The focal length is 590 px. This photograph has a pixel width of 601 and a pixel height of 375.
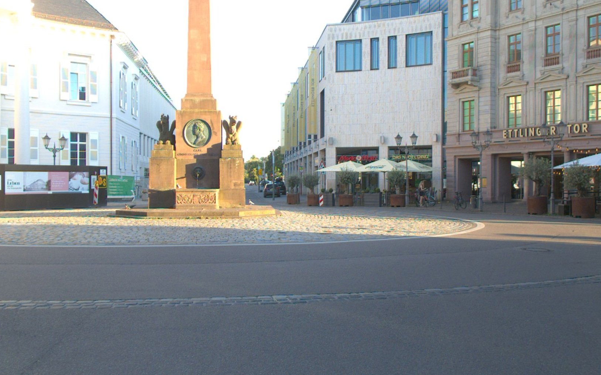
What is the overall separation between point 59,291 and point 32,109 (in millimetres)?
40591

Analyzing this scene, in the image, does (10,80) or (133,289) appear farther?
(10,80)

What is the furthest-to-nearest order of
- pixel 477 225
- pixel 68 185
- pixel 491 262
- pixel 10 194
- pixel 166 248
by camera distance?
pixel 68 185 > pixel 10 194 > pixel 477 225 > pixel 166 248 > pixel 491 262

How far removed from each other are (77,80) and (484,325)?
4602 centimetres

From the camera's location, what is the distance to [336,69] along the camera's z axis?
50.1 metres

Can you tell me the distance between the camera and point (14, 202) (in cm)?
3408

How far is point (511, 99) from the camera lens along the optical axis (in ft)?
138

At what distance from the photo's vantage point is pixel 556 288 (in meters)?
8.65

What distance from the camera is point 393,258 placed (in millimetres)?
11591

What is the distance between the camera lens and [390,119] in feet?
158

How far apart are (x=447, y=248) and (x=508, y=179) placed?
31.3m

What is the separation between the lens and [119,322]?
6.50m

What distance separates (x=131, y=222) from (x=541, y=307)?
48.5 feet

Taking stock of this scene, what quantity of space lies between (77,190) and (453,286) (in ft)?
106

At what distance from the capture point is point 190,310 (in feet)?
23.0

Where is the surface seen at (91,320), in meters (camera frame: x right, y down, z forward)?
(-2.28, 1.39, 6.49)

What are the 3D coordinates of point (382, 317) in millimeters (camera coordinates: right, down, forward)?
(935, 1417, 6821)

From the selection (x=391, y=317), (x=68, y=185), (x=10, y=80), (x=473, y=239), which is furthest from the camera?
(x=10, y=80)

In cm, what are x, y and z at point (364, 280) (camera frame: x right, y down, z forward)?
(99, 137, 917)

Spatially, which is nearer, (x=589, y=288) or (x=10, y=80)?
(x=589, y=288)

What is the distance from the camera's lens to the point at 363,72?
4913cm

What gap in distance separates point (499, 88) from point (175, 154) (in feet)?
90.3

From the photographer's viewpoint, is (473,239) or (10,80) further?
(10,80)
